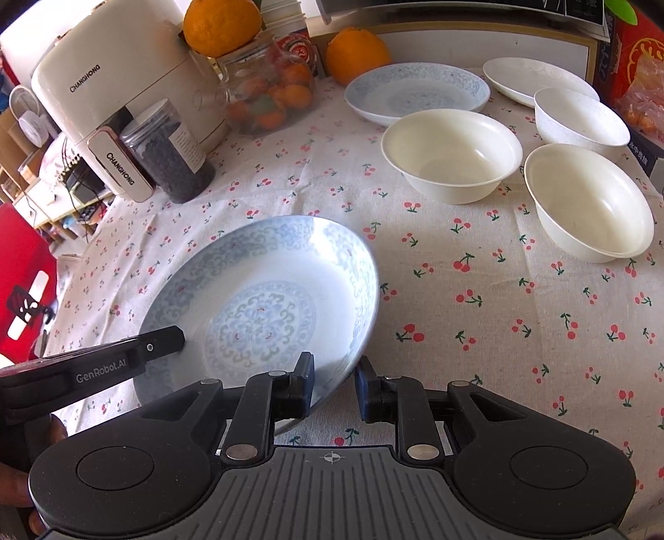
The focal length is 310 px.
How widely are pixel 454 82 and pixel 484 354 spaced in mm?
359

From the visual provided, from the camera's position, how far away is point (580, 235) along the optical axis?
0.19 m

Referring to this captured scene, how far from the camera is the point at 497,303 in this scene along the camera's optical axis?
184 millimetres

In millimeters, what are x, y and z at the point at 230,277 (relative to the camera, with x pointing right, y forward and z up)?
(-72, 210, 7)

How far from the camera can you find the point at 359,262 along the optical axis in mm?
158

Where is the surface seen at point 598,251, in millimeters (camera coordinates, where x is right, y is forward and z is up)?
(162, 137, 21)

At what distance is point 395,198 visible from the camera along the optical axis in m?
0.26

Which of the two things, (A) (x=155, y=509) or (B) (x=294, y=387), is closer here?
(A) (x=155, y=509)

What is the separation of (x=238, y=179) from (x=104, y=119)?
213mm

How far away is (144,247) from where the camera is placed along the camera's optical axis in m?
0.33

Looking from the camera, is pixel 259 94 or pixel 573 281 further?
pixel 259 94

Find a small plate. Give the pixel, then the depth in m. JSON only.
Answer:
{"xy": [535, 79], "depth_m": 0.323}

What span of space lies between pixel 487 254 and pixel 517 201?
0.220ft

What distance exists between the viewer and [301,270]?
19.3cm

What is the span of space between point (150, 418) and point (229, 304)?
0.14m

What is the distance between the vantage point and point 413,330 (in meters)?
0.19

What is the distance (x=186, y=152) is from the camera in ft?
1.01

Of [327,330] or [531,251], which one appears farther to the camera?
[531,251]
